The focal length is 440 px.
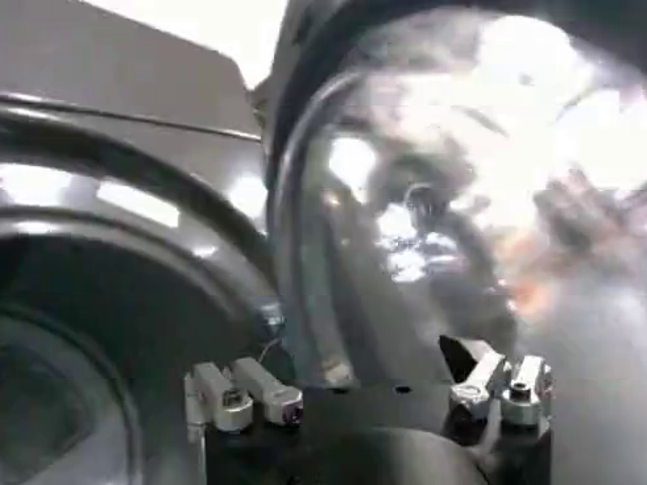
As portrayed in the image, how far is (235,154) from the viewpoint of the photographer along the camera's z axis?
1.774 feet

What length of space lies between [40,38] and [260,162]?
25.4cm

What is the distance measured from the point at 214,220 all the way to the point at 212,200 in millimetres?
22

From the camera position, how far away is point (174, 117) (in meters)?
0.490

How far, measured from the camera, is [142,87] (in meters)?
0.474

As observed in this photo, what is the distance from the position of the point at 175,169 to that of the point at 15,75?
151 mm

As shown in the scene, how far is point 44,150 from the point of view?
380 millimetres

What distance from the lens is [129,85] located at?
0.462 m

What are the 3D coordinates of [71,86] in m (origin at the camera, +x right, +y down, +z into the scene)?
(-0.233, -0.145, 0.411)

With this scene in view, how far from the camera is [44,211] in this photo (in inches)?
14.71

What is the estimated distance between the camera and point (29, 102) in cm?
37.7

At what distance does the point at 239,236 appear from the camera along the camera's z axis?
498mm

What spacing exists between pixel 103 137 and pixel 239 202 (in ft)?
0.501

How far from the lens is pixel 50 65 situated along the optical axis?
405 millimetres

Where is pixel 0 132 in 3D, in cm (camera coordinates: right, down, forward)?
(-25.7, -8.8, 35.5)

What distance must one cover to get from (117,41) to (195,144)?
0.433 feet

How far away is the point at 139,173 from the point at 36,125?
0.092 metres

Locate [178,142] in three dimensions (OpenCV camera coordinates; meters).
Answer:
(-0.157, -0.108, 0.478)
